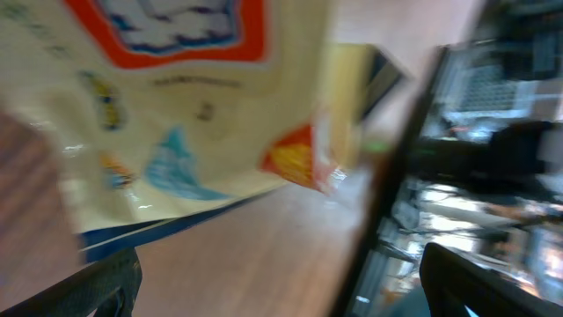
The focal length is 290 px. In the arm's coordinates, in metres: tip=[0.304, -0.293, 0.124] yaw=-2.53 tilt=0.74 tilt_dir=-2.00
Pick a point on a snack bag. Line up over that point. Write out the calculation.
Snack bag: at (143, 136)
Spot straight below the gripper: (162, 190)
Error right in the picture: about -0.011 m
Error up in the picture: about 0.037 m
Picture right, in the arm's axes = (cos(yaw), sin(yaw)) = (cos(-2.53), sin(-2.53)) = (-0.819, -0.574)
Picture up, in the arm's axes = (-sin(yaw), cos(yaw)) = (0.574, -0.819)
Move = error right * picture right + error up * picture up = -0.011 * (-0.819, -0.574) + 0.037 * (0.574, -0.819) = (0.030, -0.024) m
Goal = tip + move = (0.304, -0.293) + (0.030, -0.024) = (0.334, -0.317) m
Distance to move = sqrt(0.030^2 + (-0.024)^2) = 0.038 m
Already lined up (within 0.02 m)? 0.038 >= 0.02, so no
